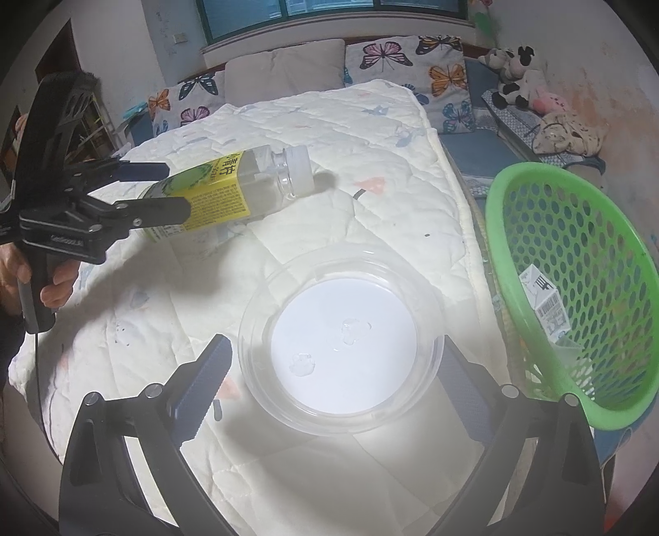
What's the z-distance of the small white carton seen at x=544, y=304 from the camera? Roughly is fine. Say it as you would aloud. twenty-two centimetres
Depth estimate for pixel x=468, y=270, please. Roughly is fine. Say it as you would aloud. fourteen centimetres
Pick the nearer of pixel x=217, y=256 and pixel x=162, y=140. pixel x=217, y=256
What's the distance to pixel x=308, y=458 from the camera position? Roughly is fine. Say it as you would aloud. nine centimetres
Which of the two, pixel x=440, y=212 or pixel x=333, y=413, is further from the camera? pixel x=440, y=212
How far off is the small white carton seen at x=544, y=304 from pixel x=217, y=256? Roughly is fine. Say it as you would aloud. thirty-four centimetres
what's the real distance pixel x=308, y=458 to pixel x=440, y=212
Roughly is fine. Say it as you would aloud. seventeen centimetres
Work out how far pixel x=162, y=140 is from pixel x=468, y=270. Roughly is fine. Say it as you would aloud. sixty-eight centimetres
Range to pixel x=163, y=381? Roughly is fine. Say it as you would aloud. twelve centimetres
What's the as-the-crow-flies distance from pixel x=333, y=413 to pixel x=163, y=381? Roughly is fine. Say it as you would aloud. ten centimetres
